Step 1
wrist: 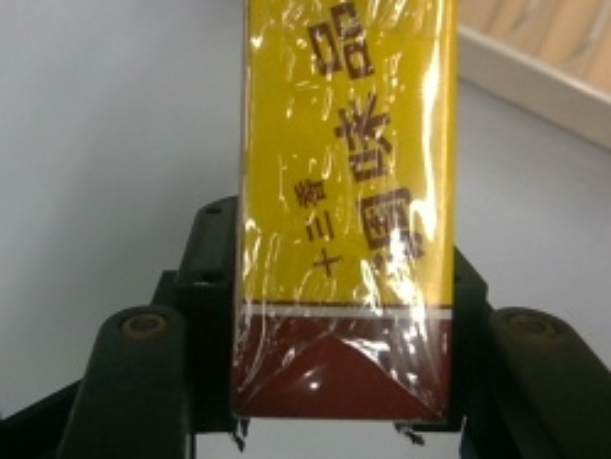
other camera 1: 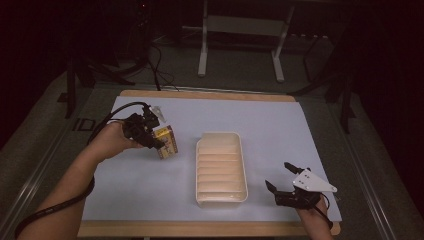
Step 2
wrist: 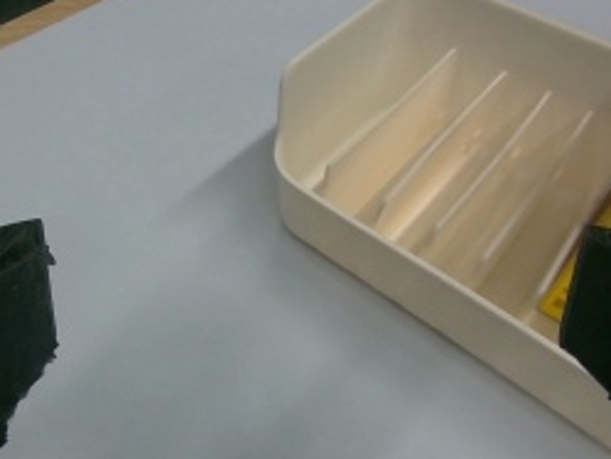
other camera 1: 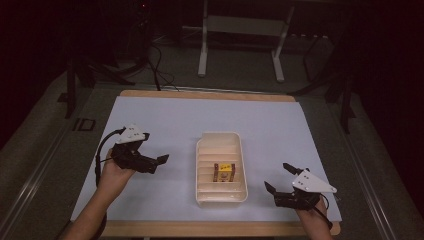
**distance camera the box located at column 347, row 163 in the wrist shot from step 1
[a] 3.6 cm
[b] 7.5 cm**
b

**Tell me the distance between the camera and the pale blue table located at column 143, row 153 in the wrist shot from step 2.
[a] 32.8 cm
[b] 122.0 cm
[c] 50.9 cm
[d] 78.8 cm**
a

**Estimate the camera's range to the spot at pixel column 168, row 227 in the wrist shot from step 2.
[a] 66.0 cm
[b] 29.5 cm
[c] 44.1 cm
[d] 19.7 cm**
b

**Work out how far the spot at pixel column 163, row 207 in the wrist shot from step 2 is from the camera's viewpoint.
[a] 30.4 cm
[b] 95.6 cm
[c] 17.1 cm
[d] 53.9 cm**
a

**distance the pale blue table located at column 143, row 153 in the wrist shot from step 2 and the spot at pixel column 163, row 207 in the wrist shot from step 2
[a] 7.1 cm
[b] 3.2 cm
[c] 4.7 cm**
c

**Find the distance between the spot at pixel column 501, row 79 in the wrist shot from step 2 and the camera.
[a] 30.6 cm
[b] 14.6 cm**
a

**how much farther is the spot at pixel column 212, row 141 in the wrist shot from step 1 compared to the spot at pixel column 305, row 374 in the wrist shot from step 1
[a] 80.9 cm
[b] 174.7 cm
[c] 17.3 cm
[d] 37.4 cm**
c

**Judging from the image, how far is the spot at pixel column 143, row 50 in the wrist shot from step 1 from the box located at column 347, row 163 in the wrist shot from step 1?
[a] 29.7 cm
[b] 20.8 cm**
b

